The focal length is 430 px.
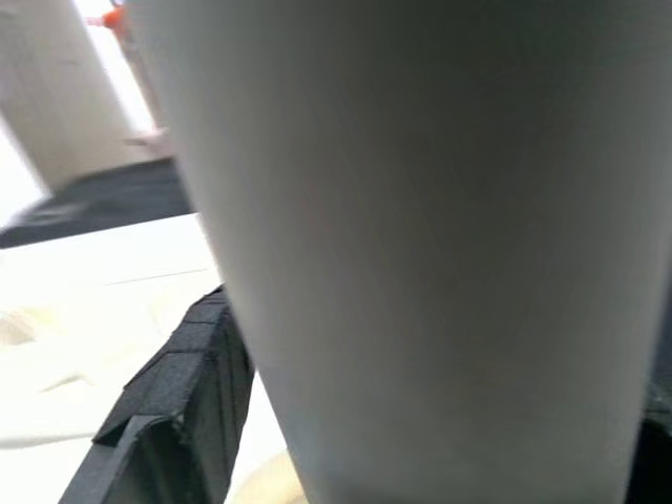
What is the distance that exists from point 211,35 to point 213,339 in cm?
4.7

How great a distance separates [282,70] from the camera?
4.3 cm

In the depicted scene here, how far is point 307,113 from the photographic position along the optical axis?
44 millimetres

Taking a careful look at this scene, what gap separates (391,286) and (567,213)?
0.069 ft

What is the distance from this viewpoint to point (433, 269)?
0.157ft

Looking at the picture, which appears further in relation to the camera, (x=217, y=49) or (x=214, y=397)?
(x=214, y=397)

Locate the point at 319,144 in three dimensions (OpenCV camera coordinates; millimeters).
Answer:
(-2, -11, 45)

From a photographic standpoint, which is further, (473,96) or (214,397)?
(214,397)

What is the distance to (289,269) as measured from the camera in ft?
0.17

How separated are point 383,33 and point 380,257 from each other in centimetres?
2.3

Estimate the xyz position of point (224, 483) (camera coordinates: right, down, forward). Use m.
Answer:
(-0.019, 0.039, 0.069)

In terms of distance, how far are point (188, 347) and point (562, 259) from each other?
57 mm

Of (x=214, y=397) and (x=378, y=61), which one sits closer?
(x=378, y=61)

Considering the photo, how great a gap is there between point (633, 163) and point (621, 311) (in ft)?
0.07

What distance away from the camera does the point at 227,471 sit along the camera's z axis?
71mm

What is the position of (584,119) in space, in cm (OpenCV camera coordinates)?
(2.6, -1.3, 4.4)

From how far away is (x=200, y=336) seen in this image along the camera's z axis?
7.2cm

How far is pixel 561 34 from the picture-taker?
0.04 meters

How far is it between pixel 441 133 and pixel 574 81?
0.01m

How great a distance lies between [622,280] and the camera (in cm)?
5.3

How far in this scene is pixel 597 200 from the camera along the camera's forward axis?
0.05 meters
